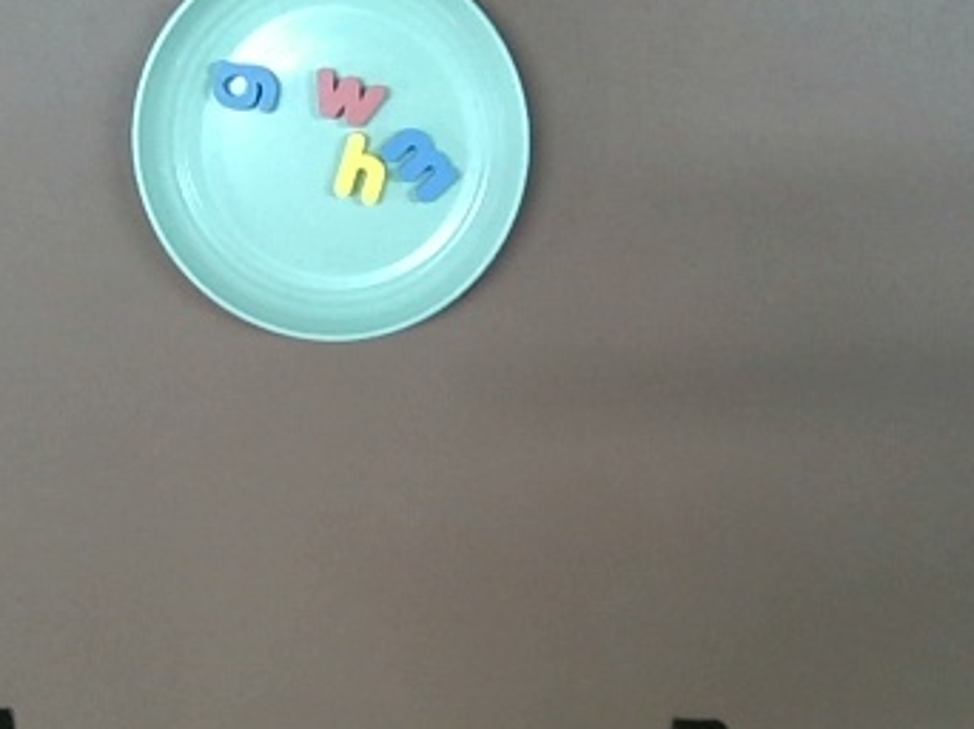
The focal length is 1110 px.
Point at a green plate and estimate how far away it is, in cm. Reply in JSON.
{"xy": [237, 158], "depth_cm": 57.7}
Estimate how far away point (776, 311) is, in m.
0.605
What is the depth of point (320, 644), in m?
0.652
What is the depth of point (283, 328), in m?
0.580
